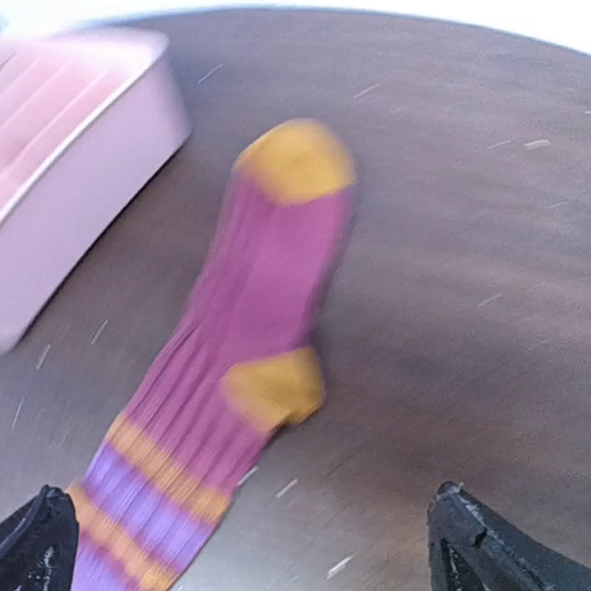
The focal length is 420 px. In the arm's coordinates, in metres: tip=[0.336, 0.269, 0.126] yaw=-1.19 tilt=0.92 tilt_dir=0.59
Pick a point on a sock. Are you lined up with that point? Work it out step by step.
Sock: pixel (235, 376)
Going straight down, the gripper lands at: (308, 502)
Gap right in the image ≈ -0.033 m
Gap up in the image ≈ 0.067 m
Image right, in the arm's axes = (cos(yaw), sin(yaw)) = (cos(-1.19), sin(-1.19)) = (0.372, -0.928)
Image up, in the arm's axes = (-sin(yaw), cos(yaw)) = (0.928, 0.372)
Move = gap right · image right + gap up · image up = -0.033 · (0.372, -0.928) + 0.067 · (0.928, 0.372) = (0.050, 0.056) m
Target = tip + move = (0.336, 0.269) + (0.050, 0.056) = (0.386, 0.325) m
Length of the move = √(0.050² + 0.056²) = 0.075 m
Lined up (within 0.02 m)? 0.075 ≥ 0.02, so no
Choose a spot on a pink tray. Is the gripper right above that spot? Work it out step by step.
Pink tray: pixel (22, 160)
Going straight down, the gripper lands at: (308, 502)
Gap right in the image ≈ -0.173 m
Gap up in the image ≈ 0.210 m
Image right, in the arm's axes = (cos(yaw), sin(yaw)) = (cos(-1.19), sin(-1.19)) = (0.372, -0.928)
Image up, in the arm's axes = (-sin(yaw), cos(yaw)) = (0.928, 0.372)
Move = gap right · image right + gap up · image up = -0.173 · (0.372, -0.928) + 0.210 · (0.928, 0.372) = (0.131, 0.239) m
Target = tip + move = (0.336, 0.269) + (0.131, 0.239) = (0.467, 0.508) m
Length of the move = √(0.131² + 0.239²) = 0.273 m
Lined up (within 0.02 m)? 0.273 ≥ 0.02, so no
